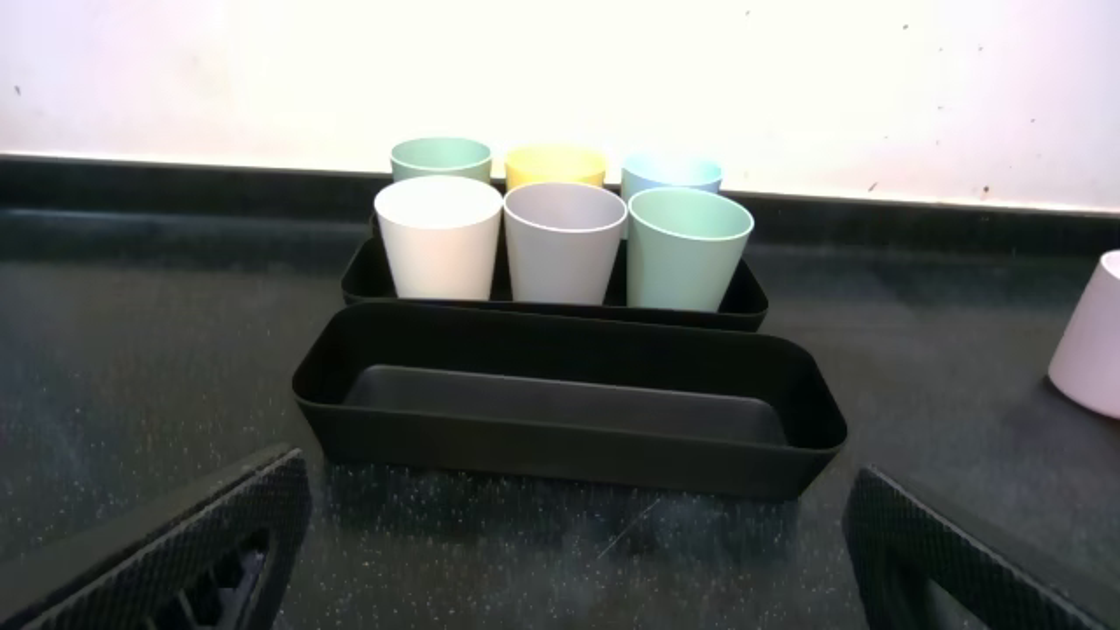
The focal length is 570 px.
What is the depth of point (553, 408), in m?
0.319
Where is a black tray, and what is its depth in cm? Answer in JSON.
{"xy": [531, 394], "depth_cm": 32.7}
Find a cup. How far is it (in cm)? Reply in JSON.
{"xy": [667, 265], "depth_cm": 32.5}
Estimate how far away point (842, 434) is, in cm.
24.9
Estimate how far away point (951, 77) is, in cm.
43.3
